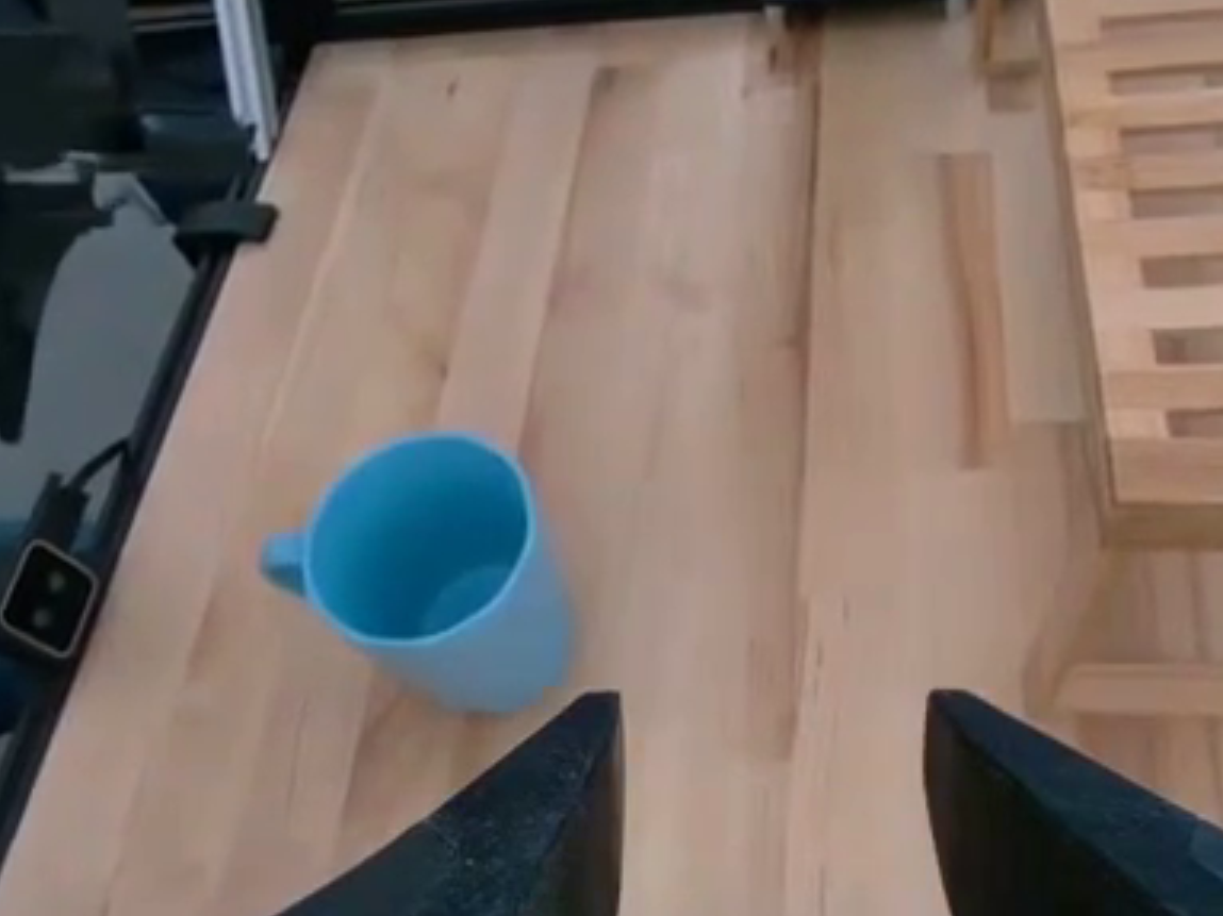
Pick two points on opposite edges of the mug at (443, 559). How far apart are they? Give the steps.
True span ~ 11.5 cm
Endpoints: (340, 479), (570, 657)
Span in pixels = sqrt((570 - 340)**2 + (657 - 479)**2) = 291 px
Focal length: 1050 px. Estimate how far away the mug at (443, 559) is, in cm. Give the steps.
Depth = focal length * true span / span in pixels = 1050 * 11.5 / 291 = 41.5 cm
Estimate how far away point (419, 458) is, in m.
0.402
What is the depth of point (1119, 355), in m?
0.285
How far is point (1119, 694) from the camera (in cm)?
40.6
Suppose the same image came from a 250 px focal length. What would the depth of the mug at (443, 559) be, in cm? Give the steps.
Depth = focal length * true span / span in pixels = 250 * 11.5 / 291 = 9.9 cm
